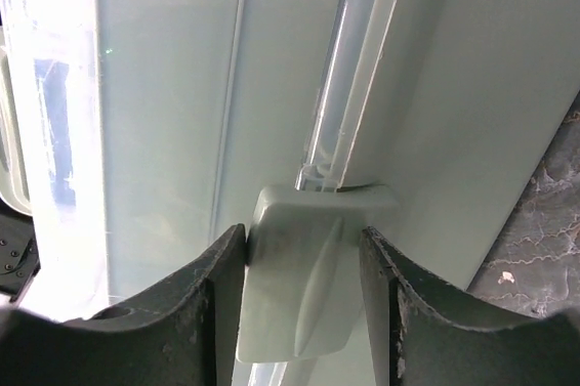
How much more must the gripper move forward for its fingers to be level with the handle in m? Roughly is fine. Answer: That'd be 0.16 meters.
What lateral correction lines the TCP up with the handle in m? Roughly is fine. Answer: Maybe 0.25 meters left.
